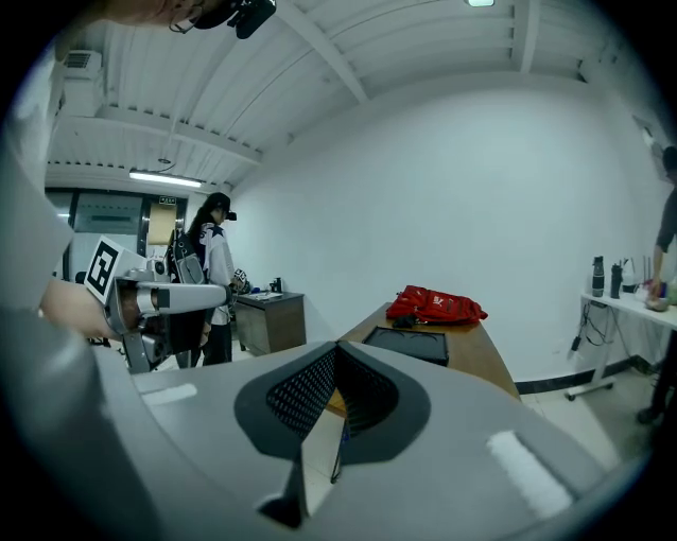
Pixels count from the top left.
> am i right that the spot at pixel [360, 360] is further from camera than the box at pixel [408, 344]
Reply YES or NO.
NO
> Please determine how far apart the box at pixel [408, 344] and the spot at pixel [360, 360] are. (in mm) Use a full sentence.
From the box at pixel [408, 344] to the spot at pixel [360, 360] it is 433 millimeters.
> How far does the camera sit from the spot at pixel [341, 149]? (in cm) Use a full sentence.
The depth of the spot at pixel [341, 149] is 134.5 centimeters.
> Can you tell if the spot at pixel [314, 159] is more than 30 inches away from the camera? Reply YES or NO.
YES
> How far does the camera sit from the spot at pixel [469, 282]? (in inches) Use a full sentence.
Looking through the camera, the spot at pixel [469, 282] is about 35.0 inches away.
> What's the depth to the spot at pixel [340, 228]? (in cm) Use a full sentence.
From the viewpoint of this photo, the spot at pixel [340, 228] is 141.3 centimeters away.
